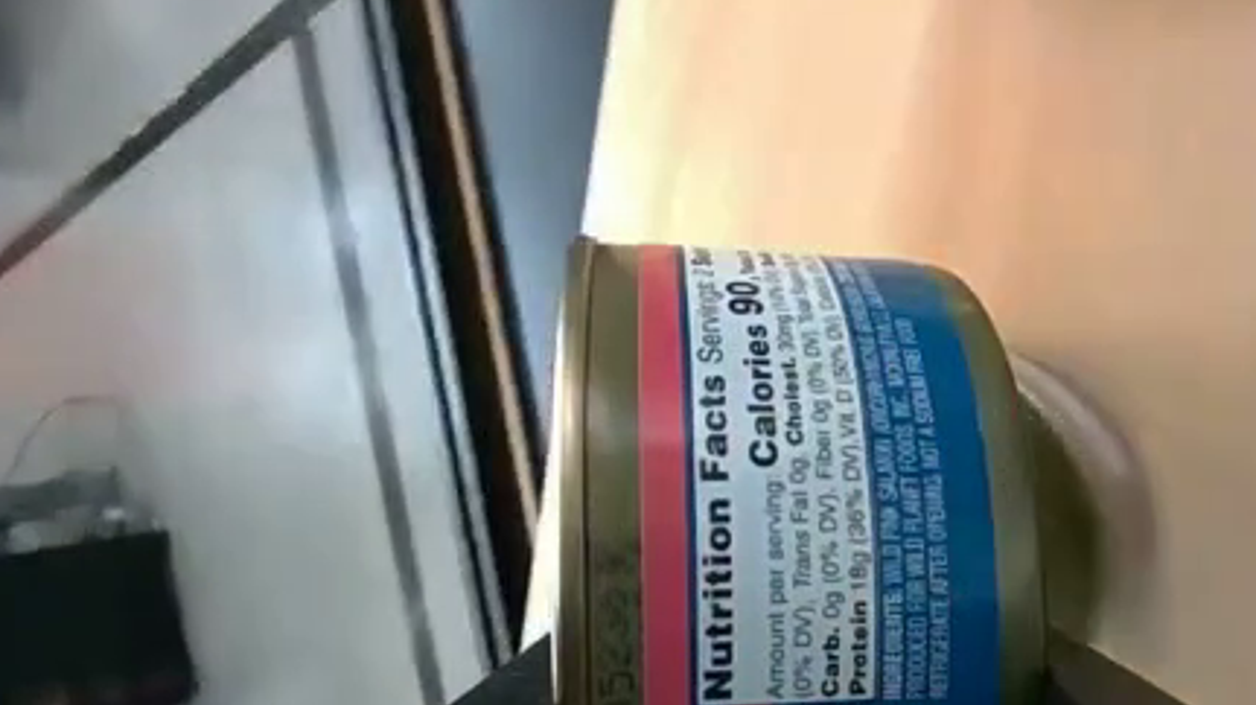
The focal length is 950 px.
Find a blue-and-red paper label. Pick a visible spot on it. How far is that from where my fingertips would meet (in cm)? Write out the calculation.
Where the fingertips would meet: at (785, 663), depth ~ 11.0 cm
Blue-and-red paper label: at (797, 595), depth ~ 8.0 cm
Forward = object depth - fingertip depth = 8.0 - 11.0 = -3.0 cm
Right of the fingertips ~ -0.2 cm
Down from the fingertips ~ -1.1 cm
Straight-line distance = sqrt(forward**2 + right**2 + down**2) = sqrt((-3.0)**2 + (-0.2)**2 + (-1.1)**2) = 3.2 cm
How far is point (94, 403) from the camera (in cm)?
272.5
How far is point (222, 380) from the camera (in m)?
2.271
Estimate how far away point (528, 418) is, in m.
0.338
